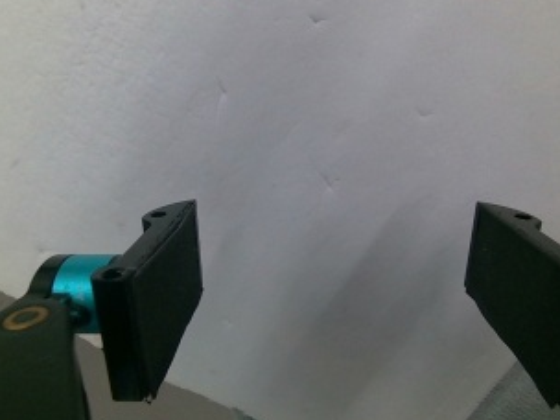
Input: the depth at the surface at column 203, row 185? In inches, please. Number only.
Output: 5.4
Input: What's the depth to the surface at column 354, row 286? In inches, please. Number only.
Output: 5.3
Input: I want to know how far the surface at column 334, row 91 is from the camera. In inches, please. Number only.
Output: 4.9
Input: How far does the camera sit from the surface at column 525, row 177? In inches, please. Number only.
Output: 4.7
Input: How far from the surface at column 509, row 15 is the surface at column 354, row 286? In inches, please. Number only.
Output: 3.8
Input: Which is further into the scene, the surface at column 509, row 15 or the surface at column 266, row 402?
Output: surface at column 266, row 402
